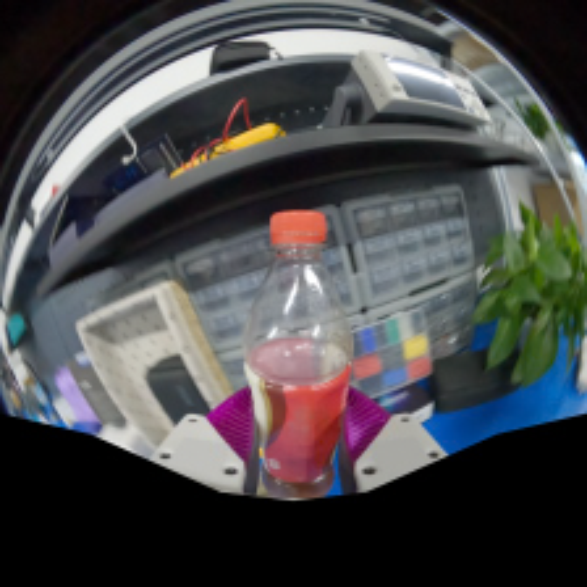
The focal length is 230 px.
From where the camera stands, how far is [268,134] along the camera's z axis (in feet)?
0.74

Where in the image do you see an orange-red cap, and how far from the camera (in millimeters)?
(300, 229), 92 millimeters

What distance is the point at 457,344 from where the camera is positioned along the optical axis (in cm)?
42.2

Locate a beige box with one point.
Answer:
(145,341)

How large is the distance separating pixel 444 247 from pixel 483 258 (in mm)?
367

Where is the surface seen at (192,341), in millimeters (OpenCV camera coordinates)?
(-148, 72, 303)

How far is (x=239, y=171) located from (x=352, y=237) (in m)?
0.21

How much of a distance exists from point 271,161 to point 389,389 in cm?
38.1

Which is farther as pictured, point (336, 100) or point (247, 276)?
point (247, 276)

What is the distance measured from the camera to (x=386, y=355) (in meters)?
0.35

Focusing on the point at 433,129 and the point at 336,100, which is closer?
the point at 433,129

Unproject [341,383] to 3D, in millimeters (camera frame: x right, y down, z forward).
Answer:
(21, 41, 95)

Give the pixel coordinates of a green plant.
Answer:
(538, 302)

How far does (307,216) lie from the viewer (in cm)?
9.2

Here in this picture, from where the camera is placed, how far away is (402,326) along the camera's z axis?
1.137ft

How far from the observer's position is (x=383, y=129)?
0.17 m

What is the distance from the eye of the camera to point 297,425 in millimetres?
94

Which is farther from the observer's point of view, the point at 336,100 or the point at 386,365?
the point at 386,365

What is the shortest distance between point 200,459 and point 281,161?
234mm

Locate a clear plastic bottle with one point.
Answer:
(300, 368)

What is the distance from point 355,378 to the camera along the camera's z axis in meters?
0.35
